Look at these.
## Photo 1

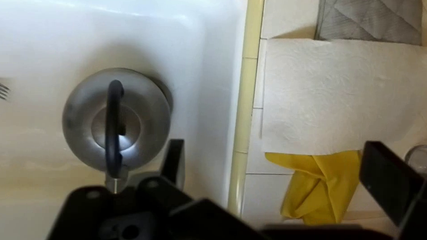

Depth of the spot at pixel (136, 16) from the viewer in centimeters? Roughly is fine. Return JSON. {"value_cm": 61}
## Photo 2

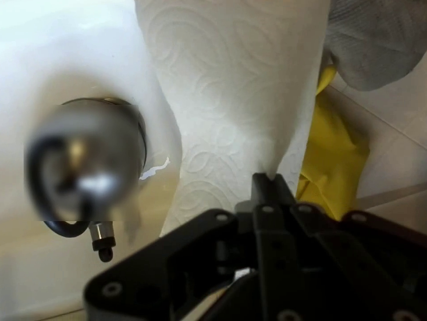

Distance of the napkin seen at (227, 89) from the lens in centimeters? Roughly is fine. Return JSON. {"value_cm": 16}
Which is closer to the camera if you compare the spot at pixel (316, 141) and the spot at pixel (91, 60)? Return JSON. {"value": "spot at pixel (316, 141)"}
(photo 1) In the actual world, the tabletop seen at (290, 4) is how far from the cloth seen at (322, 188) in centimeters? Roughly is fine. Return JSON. {"value_cm": 30}
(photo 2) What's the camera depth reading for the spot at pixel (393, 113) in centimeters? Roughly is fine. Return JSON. {"value_cm": 43}
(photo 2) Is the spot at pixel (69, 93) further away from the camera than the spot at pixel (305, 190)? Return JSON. {"value": true}
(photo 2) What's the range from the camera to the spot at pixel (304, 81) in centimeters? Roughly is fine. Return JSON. {"value_cm": 16}
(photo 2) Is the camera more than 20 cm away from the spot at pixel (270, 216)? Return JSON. {"value": false}
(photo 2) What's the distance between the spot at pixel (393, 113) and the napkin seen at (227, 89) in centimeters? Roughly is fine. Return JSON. {"value_cm": 35}
